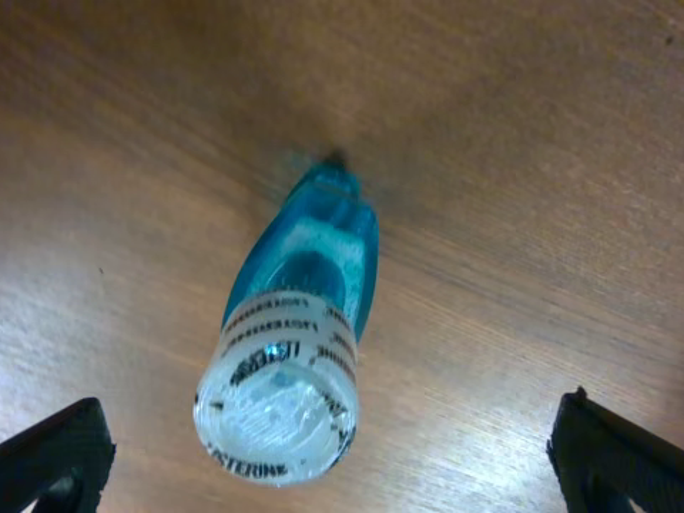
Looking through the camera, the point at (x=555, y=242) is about 0.260 m away.
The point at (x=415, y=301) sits 0.266 m from the camera.
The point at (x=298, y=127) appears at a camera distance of 0.241 m.
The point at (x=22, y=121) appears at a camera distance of 0.237 m.
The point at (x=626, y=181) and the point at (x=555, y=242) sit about 0.049 m from each other.
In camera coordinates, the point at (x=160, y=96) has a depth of 0.235 m.
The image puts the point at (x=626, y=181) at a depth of 0.252 m.
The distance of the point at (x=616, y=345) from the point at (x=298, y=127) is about 0.224 m.
